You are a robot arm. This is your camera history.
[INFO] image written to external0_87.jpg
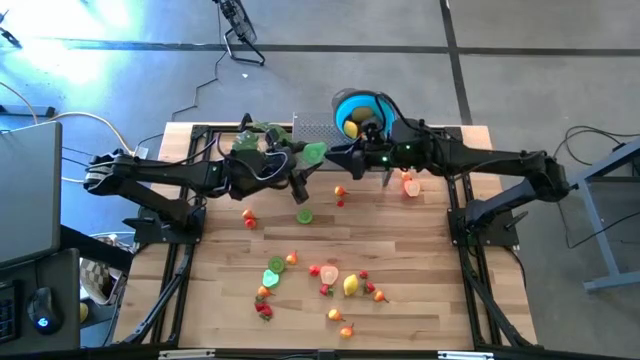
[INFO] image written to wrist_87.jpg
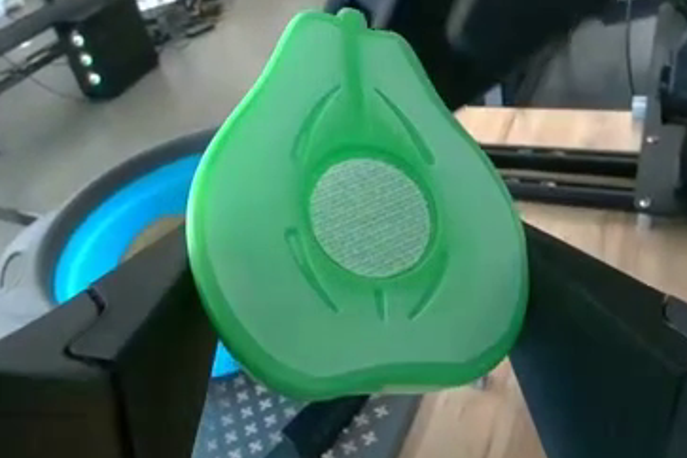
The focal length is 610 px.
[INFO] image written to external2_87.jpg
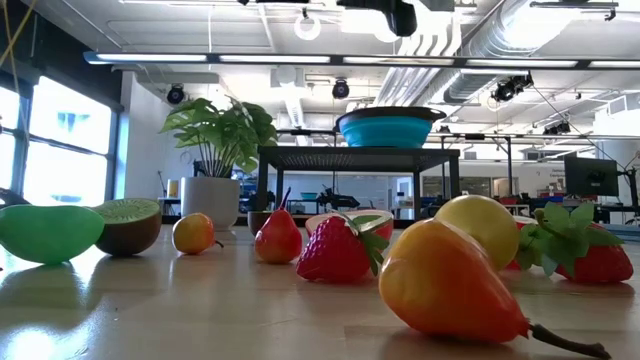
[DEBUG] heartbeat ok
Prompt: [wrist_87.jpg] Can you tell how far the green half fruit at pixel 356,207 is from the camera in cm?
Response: It's about 8.6 centimeters away.

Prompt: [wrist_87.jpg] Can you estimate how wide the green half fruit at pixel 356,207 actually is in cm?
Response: About 4.6 centimeters across.

